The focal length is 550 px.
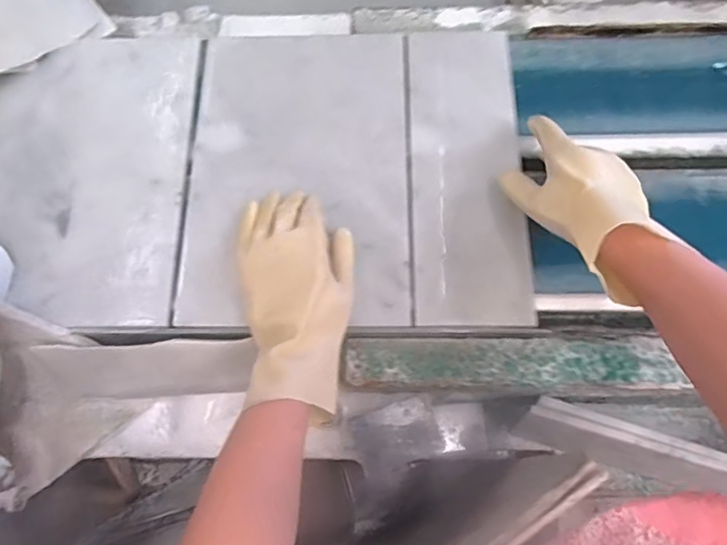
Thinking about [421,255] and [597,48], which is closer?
[421,255]

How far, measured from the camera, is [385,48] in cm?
55.1

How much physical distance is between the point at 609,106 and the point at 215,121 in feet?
1.237

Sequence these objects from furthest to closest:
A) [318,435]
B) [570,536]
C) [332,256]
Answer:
[570,536], [318,435], [332,256]

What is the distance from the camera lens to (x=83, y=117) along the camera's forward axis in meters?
0.540

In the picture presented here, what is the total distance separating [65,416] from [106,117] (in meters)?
0.290

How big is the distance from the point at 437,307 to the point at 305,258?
0.122 meters

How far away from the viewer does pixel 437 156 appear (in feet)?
1.662

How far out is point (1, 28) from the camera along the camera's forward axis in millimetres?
509

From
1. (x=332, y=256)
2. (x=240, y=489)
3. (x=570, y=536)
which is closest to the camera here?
(x=240, y=489)

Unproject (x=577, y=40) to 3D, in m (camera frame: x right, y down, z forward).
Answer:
(0.216, -0.235, 0.555)

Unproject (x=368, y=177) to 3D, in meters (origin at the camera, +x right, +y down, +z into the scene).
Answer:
(0.004, -0.088, 0.508)

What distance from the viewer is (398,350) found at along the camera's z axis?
464 mm

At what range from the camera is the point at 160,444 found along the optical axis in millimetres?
506

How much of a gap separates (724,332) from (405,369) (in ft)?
0.769

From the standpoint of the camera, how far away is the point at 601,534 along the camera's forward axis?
0.547m

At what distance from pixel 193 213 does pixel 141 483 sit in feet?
2.154

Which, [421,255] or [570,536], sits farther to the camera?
[570,536]

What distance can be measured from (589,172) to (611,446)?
1.507ft

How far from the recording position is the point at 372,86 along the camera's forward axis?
536 mm

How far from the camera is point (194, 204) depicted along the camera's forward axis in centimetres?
50.2

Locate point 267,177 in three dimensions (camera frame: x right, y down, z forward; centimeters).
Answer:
(-8.9, -8.8, 50.4)

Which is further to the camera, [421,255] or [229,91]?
[229,91]
